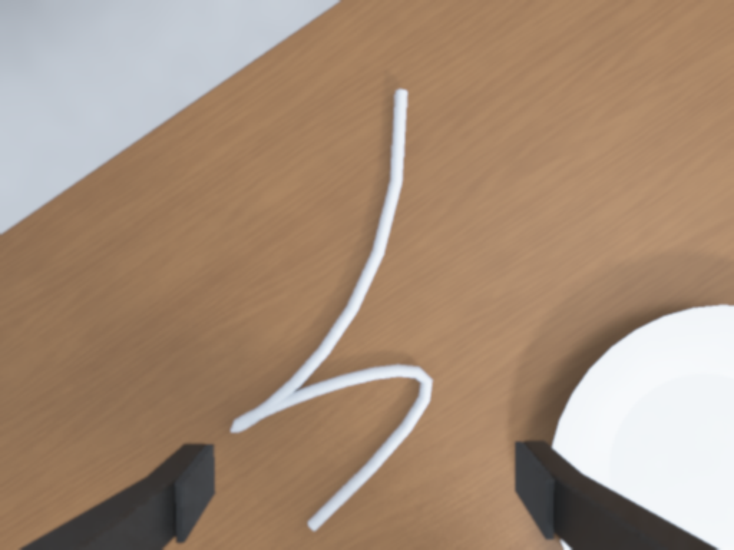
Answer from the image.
The plate seen at column 663, row 421 appears at a camera distance of 28.4cm.
Relative to the jaws and in their own frame, the spot at column 324, row 484 is 2.4cm to the left, 7.4cm down and 13.5cm forward.
From the end effector fingertips to the spot at column 188, row 221 it is 18.8cm.
